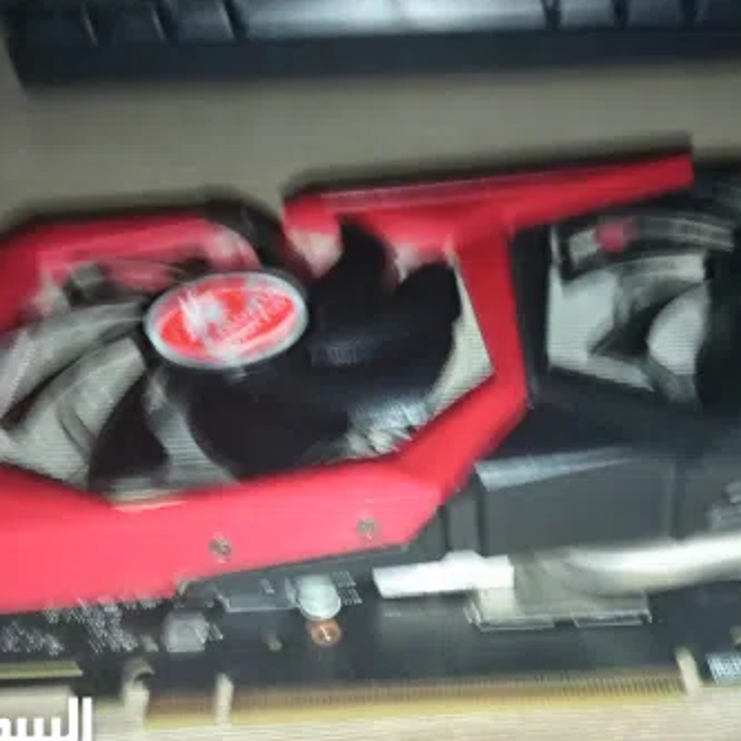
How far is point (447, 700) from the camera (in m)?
0.178
